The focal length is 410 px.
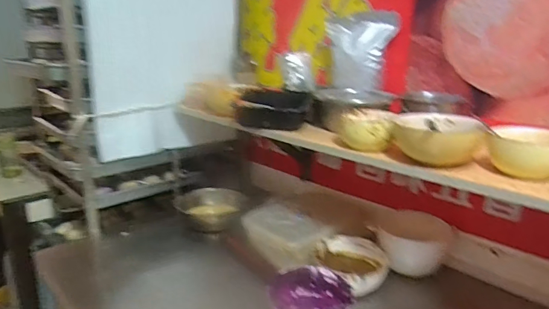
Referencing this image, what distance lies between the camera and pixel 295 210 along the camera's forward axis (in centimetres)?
120.7

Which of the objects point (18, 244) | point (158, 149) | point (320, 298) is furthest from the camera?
point (18, 244)

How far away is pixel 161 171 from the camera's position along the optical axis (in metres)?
1.596

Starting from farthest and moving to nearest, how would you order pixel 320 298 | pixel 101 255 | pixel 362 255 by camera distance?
pixel 101 255 > pixel 362 255 > pixel 320 298

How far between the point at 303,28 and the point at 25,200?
1.267 metres

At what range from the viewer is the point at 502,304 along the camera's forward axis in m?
1.000

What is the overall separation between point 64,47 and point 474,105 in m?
1.113

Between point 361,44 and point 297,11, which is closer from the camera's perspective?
point 361,44

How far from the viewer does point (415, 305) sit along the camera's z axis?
100.6 centimetres

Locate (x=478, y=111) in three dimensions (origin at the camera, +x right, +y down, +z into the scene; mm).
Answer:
(507, -107, 1022)

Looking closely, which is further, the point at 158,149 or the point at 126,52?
the point at 158,149

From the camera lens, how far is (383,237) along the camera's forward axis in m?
1.078

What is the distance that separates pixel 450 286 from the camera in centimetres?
105.9

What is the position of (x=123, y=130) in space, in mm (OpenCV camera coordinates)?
(-476, -75, 1303)

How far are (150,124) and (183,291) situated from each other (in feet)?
1.837

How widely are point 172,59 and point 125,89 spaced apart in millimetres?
184

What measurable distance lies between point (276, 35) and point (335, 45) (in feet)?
1.213

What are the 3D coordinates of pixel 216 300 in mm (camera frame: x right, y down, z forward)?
(-154, 390, 1098)

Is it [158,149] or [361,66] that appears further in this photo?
[158,149]

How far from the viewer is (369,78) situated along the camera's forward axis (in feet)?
3.689

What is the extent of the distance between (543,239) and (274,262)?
2.105 ft

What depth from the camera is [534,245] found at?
3.226 feet

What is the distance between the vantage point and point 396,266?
1076 millimetres
